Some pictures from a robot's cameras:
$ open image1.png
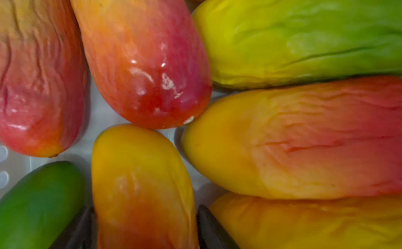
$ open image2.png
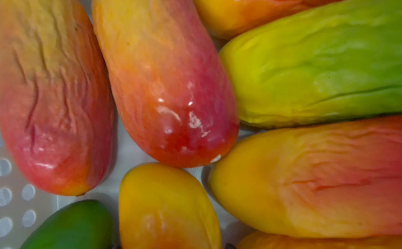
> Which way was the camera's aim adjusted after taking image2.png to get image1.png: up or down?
Down
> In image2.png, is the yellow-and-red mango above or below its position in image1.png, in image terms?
Below
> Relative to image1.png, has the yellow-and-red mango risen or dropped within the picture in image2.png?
Dropped
